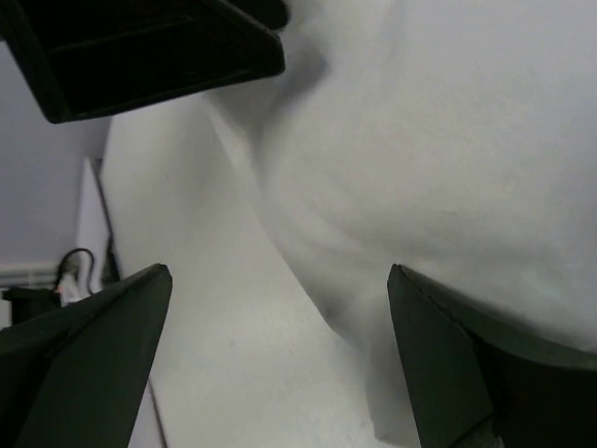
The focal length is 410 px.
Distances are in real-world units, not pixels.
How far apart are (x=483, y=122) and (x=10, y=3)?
0.540 feet

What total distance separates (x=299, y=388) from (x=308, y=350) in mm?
27

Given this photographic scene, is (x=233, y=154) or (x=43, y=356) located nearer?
(x=43, y=356)

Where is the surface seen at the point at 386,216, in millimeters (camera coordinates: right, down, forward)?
(41, -3, 190)

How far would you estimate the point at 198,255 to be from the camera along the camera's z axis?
1.183ft

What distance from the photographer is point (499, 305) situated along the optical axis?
14.9 cm

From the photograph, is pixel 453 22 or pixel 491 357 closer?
pixel 491 357

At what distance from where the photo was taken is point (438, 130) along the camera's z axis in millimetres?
169

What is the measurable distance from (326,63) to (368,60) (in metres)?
0.03

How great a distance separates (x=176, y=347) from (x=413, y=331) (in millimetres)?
338

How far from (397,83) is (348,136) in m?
0.04

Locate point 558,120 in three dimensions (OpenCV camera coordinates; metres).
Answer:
(0.086, -0.034, 0.134)

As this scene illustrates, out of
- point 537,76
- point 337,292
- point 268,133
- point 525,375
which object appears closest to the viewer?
point 525,375

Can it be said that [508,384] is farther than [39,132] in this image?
No

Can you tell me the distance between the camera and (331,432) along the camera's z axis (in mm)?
221

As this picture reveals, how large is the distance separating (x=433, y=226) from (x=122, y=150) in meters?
0.51

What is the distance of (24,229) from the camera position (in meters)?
0.76

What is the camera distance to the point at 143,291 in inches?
4.79

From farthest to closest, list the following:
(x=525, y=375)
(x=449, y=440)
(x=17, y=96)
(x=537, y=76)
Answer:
(x=17, y=96), (x=537, y=76), (x=449, y=440), (x=525, y=375)

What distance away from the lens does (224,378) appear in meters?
0.32

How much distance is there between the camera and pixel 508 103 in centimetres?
14.7

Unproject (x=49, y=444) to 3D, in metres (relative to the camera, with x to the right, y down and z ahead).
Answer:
(-0.048, 0.043, 0.077)

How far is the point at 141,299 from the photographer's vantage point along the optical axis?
4.73 inches
